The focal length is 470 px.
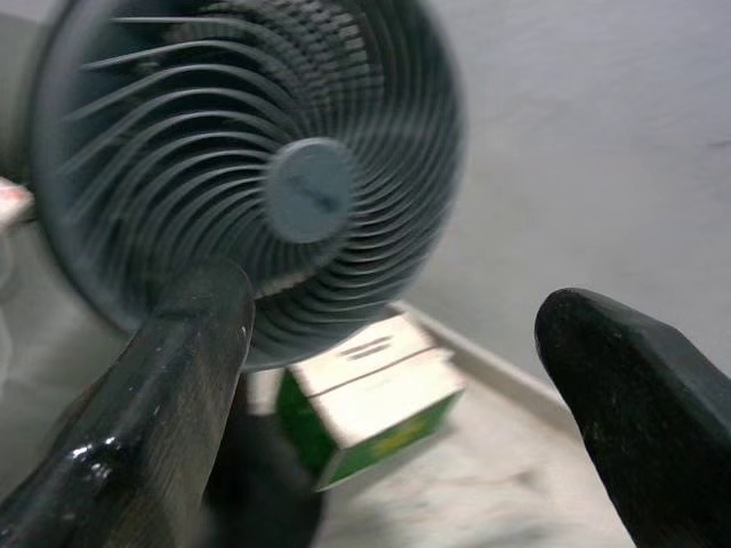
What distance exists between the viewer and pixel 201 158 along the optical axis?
8.46 inches

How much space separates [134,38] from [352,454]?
693 millimetres

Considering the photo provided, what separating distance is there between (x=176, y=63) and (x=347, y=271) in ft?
0.518

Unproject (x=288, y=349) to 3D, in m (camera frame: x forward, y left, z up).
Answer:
(0.306, 0.054, -0.050)

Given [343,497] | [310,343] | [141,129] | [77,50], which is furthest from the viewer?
[343,497]

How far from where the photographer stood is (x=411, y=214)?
1.045 ft

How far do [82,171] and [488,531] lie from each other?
0.883 metres

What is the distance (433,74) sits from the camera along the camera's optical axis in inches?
11.10

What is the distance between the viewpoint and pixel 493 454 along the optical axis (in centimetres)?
93.2

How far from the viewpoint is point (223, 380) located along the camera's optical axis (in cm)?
7.9

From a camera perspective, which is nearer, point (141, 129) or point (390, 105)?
point (141, 129)

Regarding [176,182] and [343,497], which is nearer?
[176,182]

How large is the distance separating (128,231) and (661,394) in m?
0.217

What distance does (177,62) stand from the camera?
19.5 centimetres

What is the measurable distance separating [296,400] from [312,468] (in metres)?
0.126

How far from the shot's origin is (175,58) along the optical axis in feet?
0.638

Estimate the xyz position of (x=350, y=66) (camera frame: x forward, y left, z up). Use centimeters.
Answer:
(24.8, 1.1, 11.2)

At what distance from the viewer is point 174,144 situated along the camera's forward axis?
0.677 feet

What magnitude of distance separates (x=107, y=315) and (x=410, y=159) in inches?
7.67

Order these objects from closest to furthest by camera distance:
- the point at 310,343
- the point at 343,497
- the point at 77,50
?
the point at 77,50, the point at 310,343, the point at 343,497

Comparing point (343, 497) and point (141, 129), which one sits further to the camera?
point (343, 497)

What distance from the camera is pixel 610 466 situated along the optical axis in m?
0.075

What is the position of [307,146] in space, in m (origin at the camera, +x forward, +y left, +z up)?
(0.239, 0.033, 0.066)
